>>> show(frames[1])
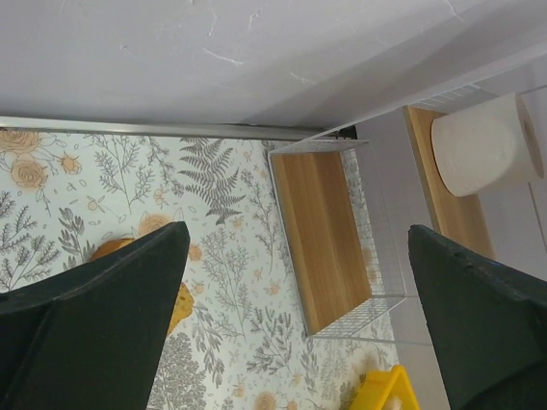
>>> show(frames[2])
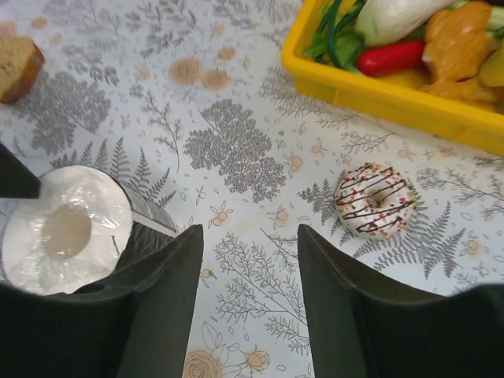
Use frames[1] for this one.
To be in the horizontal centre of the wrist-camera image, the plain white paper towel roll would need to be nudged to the left.
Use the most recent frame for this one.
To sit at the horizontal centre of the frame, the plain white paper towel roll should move right.
